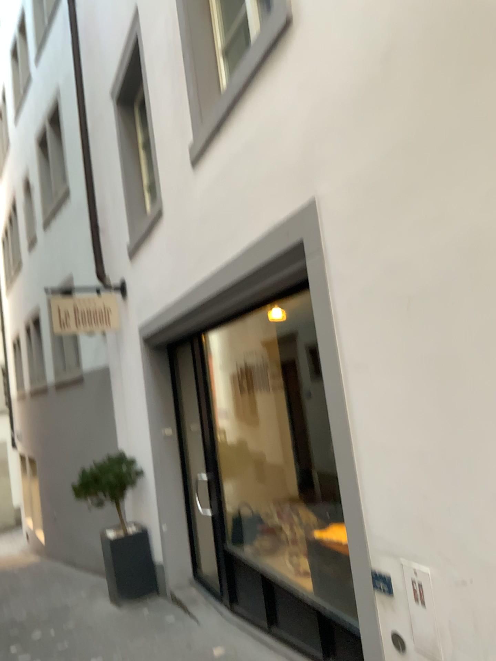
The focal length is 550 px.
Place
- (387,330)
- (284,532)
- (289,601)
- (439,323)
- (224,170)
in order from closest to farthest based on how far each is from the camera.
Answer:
(439,323)
(387,330)
(224,170)
(289,601)
(284,532)

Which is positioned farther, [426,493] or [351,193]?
[351,193]

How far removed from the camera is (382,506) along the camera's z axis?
6.77 feet

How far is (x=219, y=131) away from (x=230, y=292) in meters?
0.96

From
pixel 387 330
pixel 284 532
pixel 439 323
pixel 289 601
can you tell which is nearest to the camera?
pixel 439 323

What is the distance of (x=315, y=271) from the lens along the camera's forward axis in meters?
2.38

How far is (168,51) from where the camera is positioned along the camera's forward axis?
404 cm

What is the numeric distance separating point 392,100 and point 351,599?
2442 millimetres

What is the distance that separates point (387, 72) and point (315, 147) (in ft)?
1.61

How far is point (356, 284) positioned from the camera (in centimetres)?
209

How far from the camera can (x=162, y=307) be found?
454 centimetres

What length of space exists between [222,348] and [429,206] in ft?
10.6

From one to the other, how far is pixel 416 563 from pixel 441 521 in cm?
24

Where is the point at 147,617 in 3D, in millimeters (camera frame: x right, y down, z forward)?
(-856, 2527, 4770)

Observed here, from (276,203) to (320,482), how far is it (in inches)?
121

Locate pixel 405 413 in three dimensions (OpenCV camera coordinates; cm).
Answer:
(54, 31, 190)

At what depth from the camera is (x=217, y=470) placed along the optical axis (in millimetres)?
4672

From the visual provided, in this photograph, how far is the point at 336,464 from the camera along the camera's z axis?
2332mm

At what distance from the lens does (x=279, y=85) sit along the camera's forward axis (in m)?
2.54

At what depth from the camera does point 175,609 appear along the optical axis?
487 cm

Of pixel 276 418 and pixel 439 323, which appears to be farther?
pixel 276 418

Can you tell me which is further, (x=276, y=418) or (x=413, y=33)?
(x=276, y=418)

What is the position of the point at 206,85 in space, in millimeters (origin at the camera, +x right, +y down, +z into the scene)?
(-276, -1640, 3820)
